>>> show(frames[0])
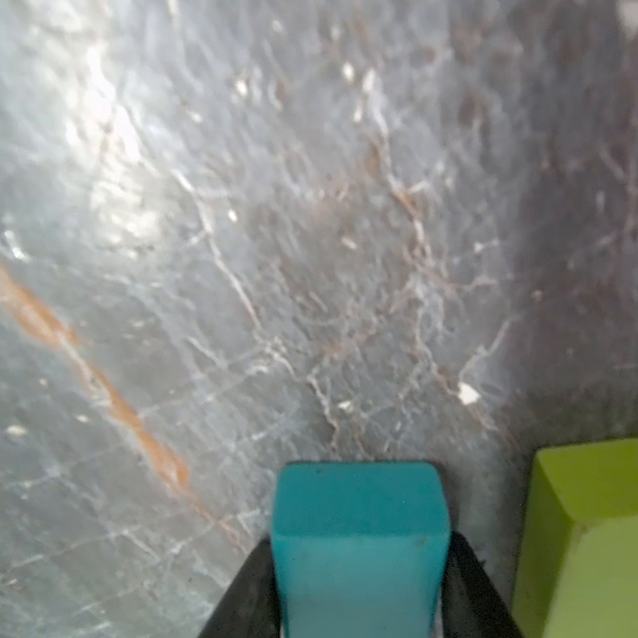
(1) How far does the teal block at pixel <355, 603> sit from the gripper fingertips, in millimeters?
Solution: 13 millimetres
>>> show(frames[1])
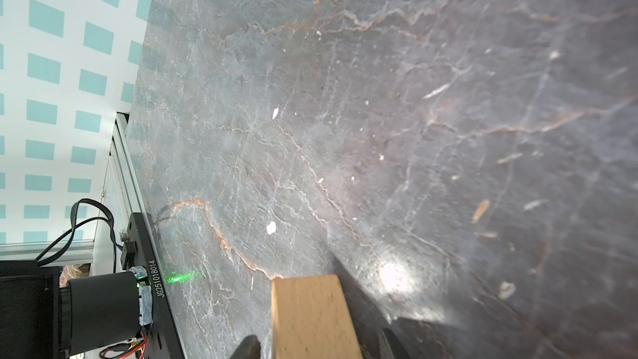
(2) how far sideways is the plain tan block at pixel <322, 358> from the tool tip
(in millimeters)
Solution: 1 millimetre to the right
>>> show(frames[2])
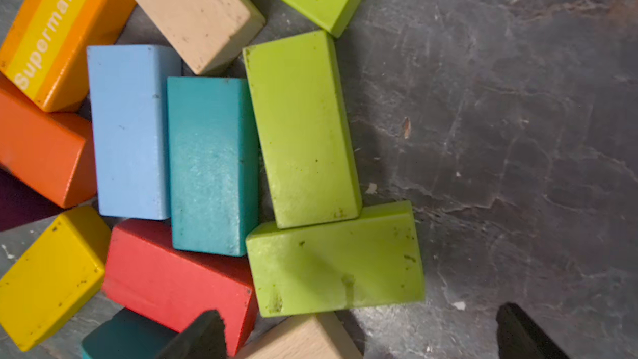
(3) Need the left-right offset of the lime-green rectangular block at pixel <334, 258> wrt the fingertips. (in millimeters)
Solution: 9 millimetres to the left
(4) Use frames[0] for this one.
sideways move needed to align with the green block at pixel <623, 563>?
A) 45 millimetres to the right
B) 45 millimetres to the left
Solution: A
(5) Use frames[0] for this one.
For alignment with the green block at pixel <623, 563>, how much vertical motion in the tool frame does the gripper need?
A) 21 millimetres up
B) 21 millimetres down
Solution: A
